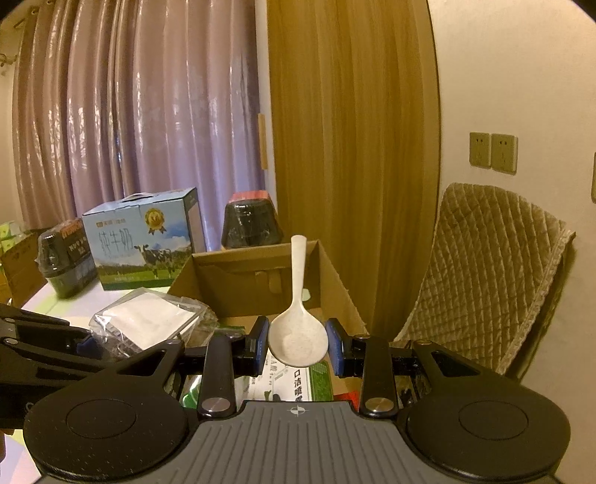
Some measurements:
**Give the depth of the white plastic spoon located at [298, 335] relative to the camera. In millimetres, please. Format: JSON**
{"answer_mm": 143}

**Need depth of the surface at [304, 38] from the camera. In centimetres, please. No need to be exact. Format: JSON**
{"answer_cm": 56}

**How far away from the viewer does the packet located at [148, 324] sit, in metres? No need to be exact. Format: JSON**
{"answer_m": 0.16}

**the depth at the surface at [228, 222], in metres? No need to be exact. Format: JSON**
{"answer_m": 0.54}

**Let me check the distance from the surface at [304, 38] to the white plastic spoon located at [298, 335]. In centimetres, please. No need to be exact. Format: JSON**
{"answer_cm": 74}

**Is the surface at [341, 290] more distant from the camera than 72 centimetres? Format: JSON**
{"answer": false}

